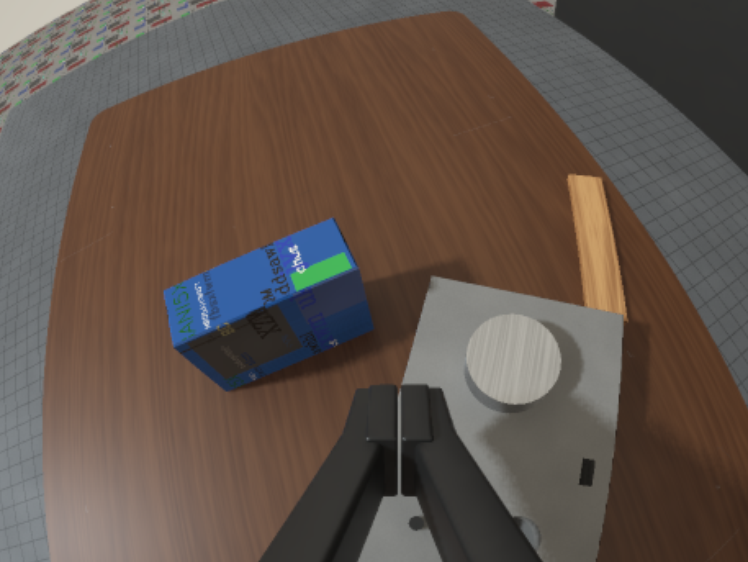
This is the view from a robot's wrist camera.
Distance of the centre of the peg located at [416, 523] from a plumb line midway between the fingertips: 2.9 cm
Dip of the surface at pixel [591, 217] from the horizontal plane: 0°
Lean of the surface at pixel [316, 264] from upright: 90°
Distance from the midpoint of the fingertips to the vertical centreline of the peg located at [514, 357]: 4.8 cm
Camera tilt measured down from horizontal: 58°
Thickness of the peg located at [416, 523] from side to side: 0.5 cm
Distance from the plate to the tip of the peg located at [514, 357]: 1.2 cm
